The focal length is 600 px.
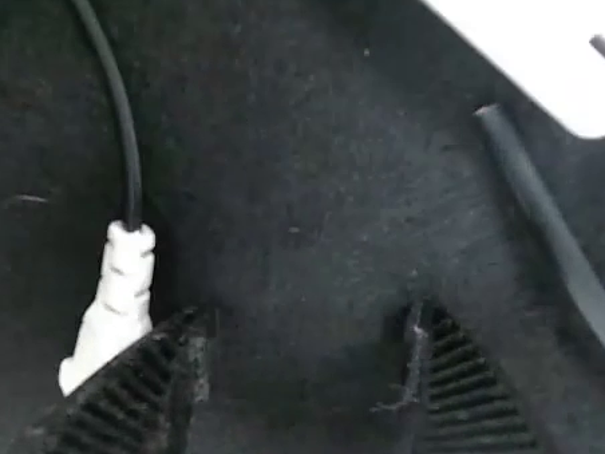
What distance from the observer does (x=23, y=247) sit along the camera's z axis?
0.370 feet

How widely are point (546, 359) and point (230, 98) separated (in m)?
0.080

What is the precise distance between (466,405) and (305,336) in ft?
0.119

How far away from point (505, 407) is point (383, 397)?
0.037m

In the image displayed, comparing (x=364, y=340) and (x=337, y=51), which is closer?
(x=337, y=51)

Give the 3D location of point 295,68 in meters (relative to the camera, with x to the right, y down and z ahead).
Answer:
(-0.001, -0.025, 0.095)

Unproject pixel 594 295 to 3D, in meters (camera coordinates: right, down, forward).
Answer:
(0.053, 0.013, 0.113)

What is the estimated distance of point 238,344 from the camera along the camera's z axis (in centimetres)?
12.2

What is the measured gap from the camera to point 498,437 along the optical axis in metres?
0.091

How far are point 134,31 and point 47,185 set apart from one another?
0.107 feet

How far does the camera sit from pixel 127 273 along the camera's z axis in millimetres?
109

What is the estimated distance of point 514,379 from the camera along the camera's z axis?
12.4cm

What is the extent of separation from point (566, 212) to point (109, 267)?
0.081 metres

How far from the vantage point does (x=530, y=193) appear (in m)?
0.103

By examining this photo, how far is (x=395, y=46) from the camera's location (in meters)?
0.093

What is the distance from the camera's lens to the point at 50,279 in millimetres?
116

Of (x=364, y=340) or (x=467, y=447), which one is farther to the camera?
(x=364, y=340)

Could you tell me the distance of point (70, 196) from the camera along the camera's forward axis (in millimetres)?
107

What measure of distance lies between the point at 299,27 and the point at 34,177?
0.053 meters

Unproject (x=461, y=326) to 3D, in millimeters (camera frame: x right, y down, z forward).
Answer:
(29, 18, 110)
